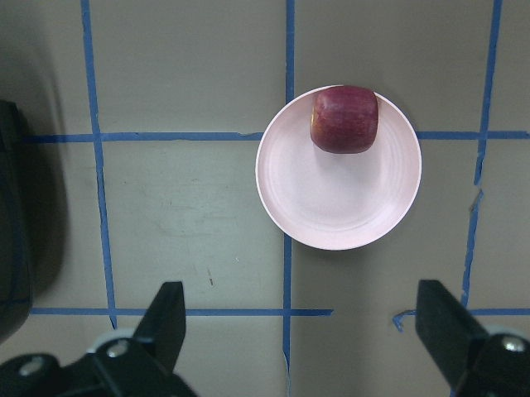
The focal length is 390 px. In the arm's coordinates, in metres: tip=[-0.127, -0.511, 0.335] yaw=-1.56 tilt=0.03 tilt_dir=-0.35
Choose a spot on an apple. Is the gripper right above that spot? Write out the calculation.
Apple: pixel (344, 116)
Going straight down, the gripper lands at: (284, 182)
Offset right in the image ~ 0.061 m
Offset up in the image ~ 0.077 m
Image right, in the arm's axes = (cos(yaw), sin(yaw)) = (cos(-1.56), sin(-1.56)) = (0.011, -1.000)
Image up, in the arm's axes = (-sin(yaw), cos(yaw)) = (1.000, 0.011)
Move = offset right * image right + offset up * image up = 0.061 * (0.011, -1.000) + 0.077 * (1.000, 0.011) = (0.078, -0.060) m
Goal = tip + move = (-0.127, -0.511) + (0.078, -0.060) = (-0.049, -0.571) m
Length of the move = sqrt(0.078**2 + (-0.060)**2) = 0.098 m
Lined up (within 0.02 m)? 0.098 >= 0.02, so no
